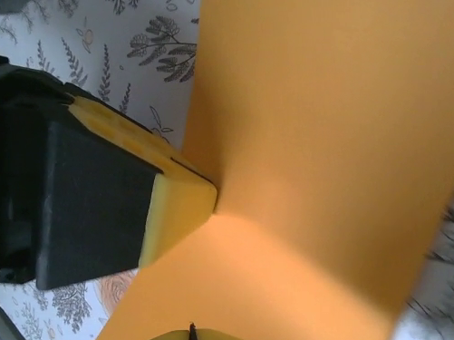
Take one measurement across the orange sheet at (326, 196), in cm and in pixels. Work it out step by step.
Real span: about 9.4 cm
Opposite edges: (184, 149), (433, 232)
Apparent span = sqrt((433 - 184)^2 + (232 - 149)^2) = 262 px
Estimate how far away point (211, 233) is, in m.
0.148
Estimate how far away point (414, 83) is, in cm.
9.4
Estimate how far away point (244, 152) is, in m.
0.133
